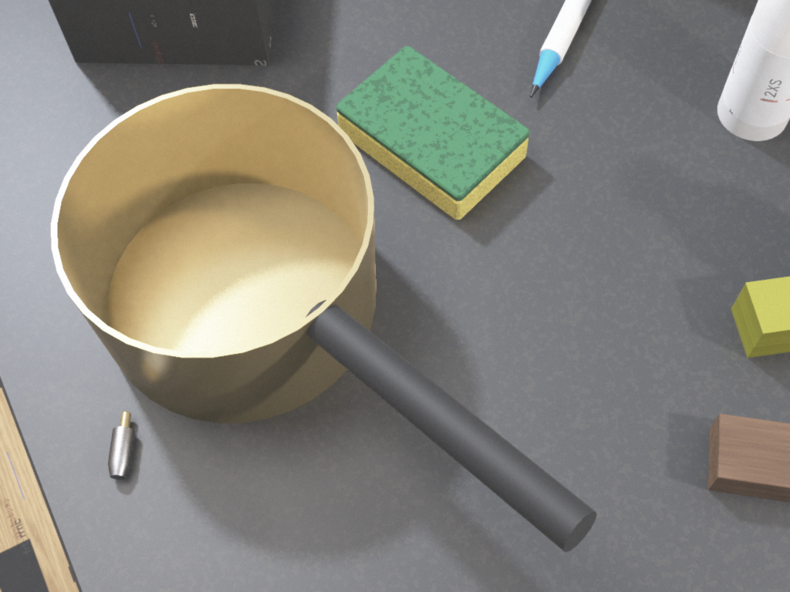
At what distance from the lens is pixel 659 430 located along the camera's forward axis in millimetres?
595

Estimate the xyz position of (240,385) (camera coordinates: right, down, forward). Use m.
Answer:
(-0.081, 0.047, 0.555)

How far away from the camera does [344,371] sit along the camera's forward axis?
2.021 ft

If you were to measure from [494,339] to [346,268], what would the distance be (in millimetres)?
100

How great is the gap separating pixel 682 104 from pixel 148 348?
39.1cm

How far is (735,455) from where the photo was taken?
0.564 meters

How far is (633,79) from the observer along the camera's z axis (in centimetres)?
71.3

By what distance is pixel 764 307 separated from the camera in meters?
0.593

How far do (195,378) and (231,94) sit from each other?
0.167 m

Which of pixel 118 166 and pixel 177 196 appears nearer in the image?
pixel 118 166

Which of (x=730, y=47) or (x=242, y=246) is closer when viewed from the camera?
(x=242, y=246)

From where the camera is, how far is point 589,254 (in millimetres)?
650

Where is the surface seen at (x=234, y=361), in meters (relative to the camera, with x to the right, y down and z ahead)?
(-0.080, 0.033, 0.527)

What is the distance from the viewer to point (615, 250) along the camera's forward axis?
65.0 cm

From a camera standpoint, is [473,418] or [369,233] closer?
[473,418]

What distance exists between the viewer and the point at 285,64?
0.726m
